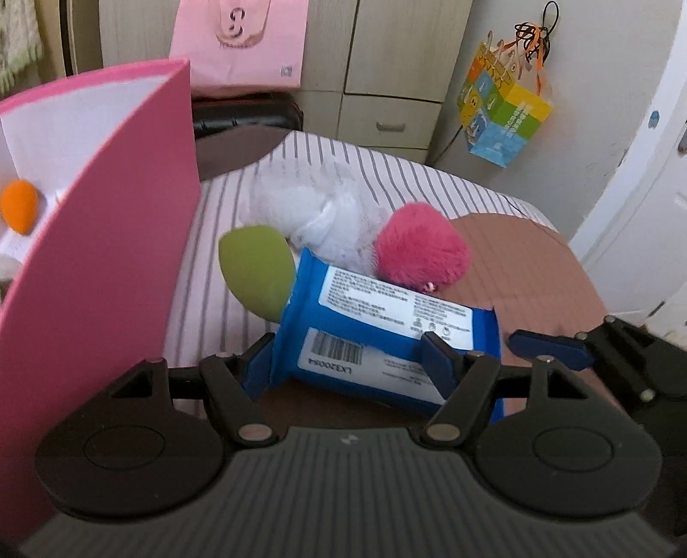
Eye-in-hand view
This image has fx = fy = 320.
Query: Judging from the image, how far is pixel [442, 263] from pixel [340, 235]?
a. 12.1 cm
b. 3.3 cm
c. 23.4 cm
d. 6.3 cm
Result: d.
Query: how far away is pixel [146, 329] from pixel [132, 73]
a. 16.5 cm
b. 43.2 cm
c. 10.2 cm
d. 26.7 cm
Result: a.
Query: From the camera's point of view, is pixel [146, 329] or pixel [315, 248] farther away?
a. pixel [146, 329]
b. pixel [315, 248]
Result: b.
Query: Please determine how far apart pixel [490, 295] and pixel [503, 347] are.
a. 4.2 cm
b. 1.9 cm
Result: a.
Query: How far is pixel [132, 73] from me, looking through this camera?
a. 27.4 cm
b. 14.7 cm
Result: b.
